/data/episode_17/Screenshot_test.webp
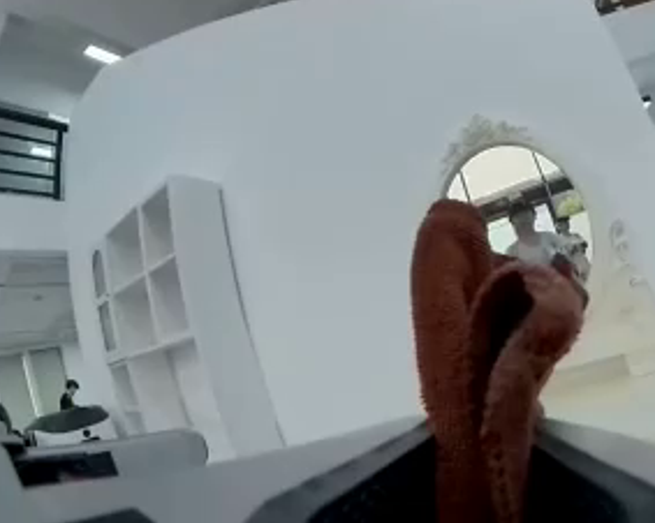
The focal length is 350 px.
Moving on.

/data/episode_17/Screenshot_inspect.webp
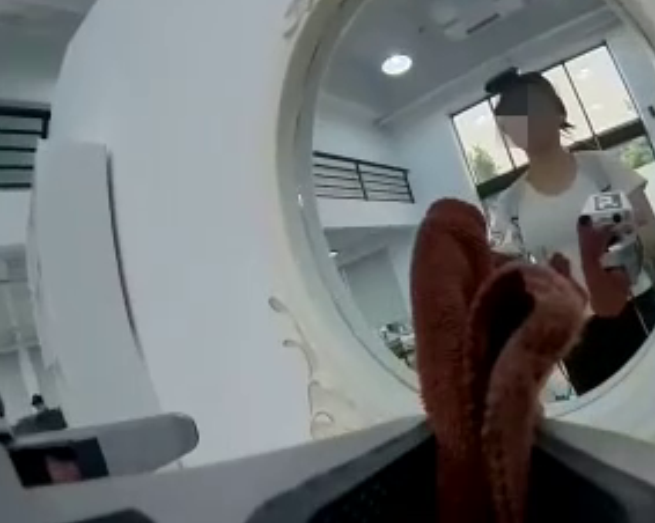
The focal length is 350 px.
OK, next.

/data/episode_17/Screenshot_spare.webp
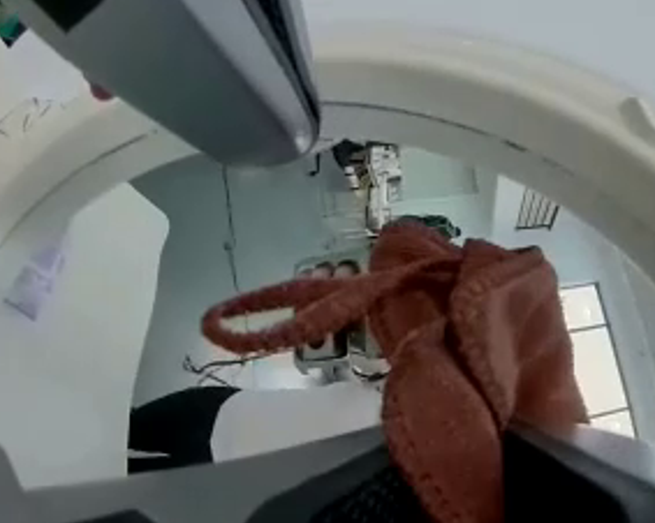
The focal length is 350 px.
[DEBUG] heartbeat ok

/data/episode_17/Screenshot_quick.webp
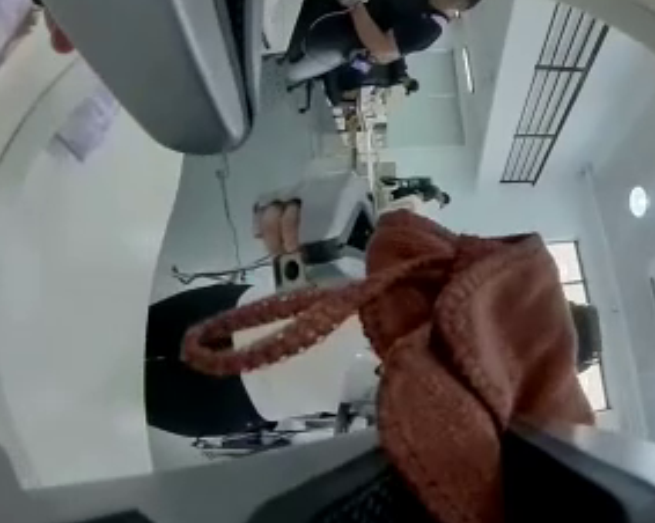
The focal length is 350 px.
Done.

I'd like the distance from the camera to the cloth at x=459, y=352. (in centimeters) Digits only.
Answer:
8.9
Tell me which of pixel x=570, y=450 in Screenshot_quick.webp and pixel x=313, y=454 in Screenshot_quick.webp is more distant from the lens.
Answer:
pixel x=313, y=454 in Screenshot_quick.webp
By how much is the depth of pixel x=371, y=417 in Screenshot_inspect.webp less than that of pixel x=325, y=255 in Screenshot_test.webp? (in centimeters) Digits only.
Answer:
87.5
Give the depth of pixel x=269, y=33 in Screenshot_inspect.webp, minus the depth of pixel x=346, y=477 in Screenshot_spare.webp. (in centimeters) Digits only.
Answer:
40.9
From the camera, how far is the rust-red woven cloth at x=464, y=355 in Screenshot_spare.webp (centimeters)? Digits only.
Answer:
9.0
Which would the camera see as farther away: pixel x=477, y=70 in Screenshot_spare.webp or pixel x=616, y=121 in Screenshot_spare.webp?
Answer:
pixel x=477, y=70 in Screenshot_spare.webp
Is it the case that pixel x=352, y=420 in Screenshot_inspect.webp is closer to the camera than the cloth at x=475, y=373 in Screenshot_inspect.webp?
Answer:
Nope.
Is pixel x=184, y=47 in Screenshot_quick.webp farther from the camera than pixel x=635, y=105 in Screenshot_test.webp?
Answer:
Nope.
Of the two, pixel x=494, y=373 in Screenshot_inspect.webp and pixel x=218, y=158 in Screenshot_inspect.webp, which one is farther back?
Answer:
pixel x=218, y=158 in Screenshot_inspect.webp
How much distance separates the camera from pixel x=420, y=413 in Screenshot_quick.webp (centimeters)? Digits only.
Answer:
8.1
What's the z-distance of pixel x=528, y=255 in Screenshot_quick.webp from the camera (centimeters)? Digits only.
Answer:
9.8
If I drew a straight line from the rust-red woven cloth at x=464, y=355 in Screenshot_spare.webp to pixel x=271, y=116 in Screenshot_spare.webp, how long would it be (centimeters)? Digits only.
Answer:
7.7
